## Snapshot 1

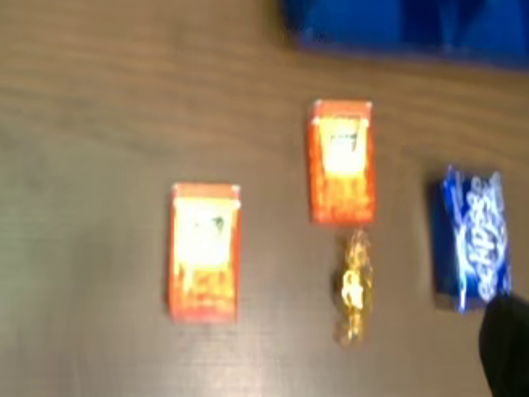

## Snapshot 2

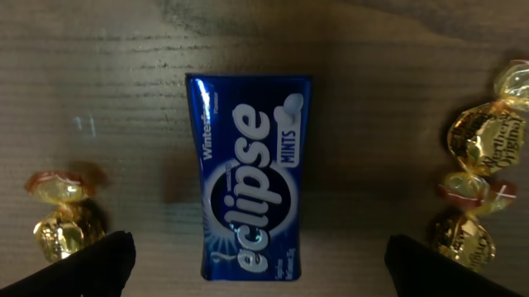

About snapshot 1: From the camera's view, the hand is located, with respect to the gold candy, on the left.
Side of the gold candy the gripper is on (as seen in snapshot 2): left
